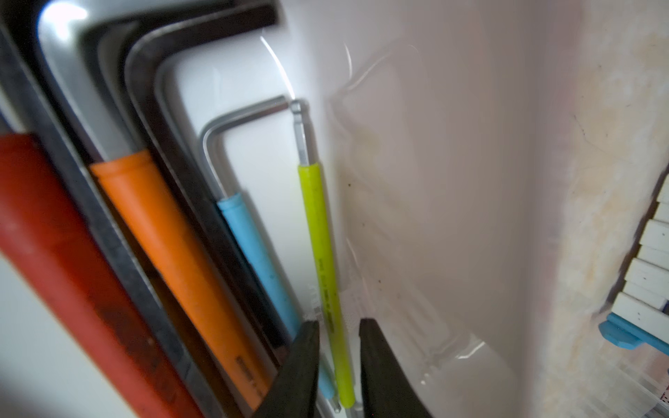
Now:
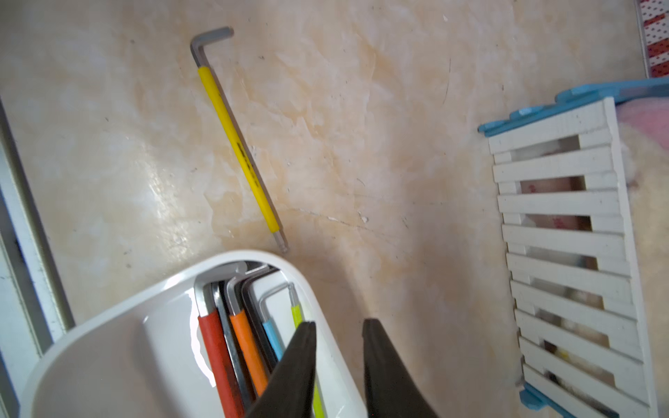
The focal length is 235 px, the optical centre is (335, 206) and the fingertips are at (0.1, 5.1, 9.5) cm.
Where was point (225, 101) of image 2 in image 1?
out of view
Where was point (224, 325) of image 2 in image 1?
[84, 197]
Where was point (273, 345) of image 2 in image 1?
[251, 258]
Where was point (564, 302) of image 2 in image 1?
out of view
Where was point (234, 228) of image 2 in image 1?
out of view
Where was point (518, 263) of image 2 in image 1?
out of view
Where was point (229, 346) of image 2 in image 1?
[110, 252]
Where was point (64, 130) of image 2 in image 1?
out of view
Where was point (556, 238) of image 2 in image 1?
out of view
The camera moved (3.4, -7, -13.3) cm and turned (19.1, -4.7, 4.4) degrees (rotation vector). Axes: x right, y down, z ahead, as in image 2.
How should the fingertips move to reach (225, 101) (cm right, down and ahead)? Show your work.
Same point in image 1: out of view, so can't triangulate
Estimated depth: about 20.4 cm
Right of the camera: about -9.6 cm
Down from the camera: about -8.5 cm
Offset = (right, down, depth) - fingertips = (-9.6, -8.5, 20.4) - (0.1, 5.1, 9.5) = (-9.7, -13.6, 10.9) cm
Would the fingertips close on that exact spot? no
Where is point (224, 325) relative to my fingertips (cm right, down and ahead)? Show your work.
Same point in image 1: (84, 197)
Lens distortion: small
With the camera's turn undone = (84, 197) rotated by (-19.1, 4.7, -4.4) degrees = (113, 293)
Parallax in x = 113 - 224 = -111 px
Pixels from centre = 113 - 335 = -222 px
Depth = (focal length * move right - pixels from centre * move ahead) / parallax = (235 * 3.4 - (-222) * (-13.3)) / (-111) = (799 - 2952.6) / (-111) = -2153.6 / (-111) = 19.4 cm
Right of the camera: about -9.2 cm
Down from the camera: about 9.2 cm
Offset = (right, down, depth) - fingertips = (-9.2, 9.2, 19.4) - (0.1, 5.1, 9.5) = (-9.3, 4.1, 9.9) cm
Would the fingertips close on that exact spot? no
